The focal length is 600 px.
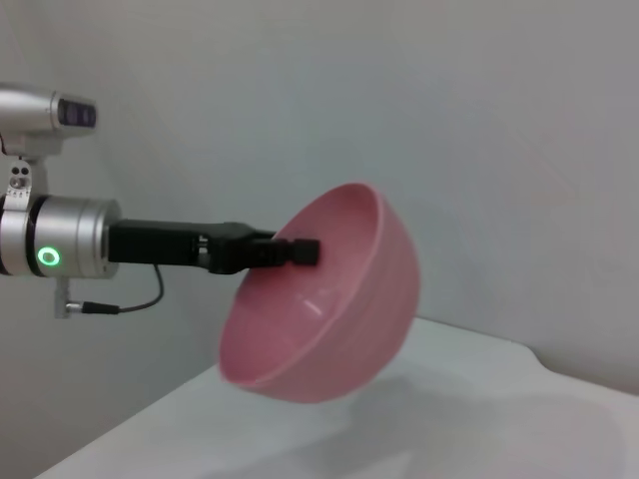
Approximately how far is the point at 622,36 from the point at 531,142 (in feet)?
0.34

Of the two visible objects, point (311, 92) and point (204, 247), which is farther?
point (311, 92)

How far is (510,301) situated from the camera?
0.56 meters

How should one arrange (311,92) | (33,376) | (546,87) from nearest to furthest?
(546,87) < (311,92) < (33,376)

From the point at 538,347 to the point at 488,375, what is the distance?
0.185 ft

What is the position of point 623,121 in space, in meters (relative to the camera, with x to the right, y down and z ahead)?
(0.195, -0.079, 0.401)

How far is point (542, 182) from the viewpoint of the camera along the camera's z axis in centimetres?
47.3

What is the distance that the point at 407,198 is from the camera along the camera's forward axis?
61.1 cm

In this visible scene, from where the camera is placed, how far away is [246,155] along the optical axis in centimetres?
83.6

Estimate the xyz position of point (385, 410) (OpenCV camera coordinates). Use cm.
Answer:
(5.4, 15.5, 55.2)

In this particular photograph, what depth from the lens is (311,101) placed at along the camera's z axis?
2.174ft

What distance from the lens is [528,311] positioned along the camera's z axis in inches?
21.68

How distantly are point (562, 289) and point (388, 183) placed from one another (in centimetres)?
20.3

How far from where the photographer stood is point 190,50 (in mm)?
826

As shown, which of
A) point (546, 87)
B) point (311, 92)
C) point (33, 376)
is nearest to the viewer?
point (546, 87)

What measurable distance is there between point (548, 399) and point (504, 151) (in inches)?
7.96

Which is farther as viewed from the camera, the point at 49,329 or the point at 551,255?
the point at 49,329

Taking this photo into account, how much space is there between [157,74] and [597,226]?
71.9 cm

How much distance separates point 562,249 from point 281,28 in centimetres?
36.9

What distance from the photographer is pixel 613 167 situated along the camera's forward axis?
0.42m

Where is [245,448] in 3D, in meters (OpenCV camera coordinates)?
(-0.077, 0.198, 0.581)

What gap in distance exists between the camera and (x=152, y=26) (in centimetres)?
88.3
